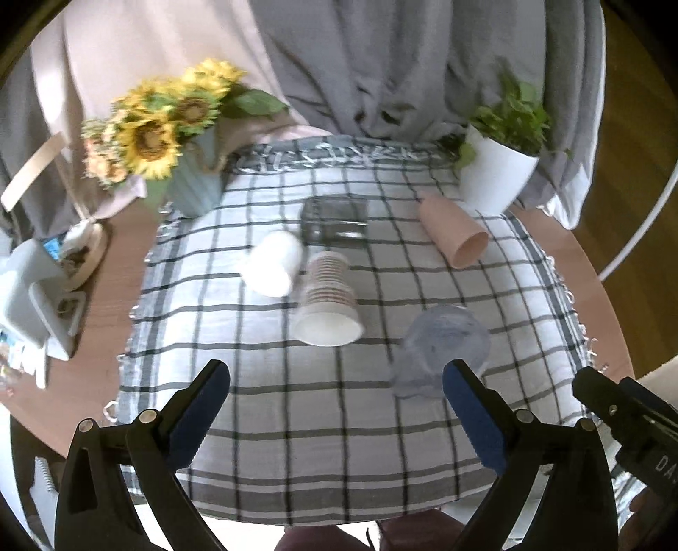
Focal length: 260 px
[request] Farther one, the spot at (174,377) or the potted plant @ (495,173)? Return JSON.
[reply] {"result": "potted plant @ (495,173)"}
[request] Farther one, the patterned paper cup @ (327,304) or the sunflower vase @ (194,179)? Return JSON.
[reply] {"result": "sunflower vase"}
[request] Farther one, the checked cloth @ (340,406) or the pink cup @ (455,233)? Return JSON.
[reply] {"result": "pink cup"}
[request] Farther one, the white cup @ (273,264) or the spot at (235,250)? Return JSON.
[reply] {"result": "spot at (235,250)"}
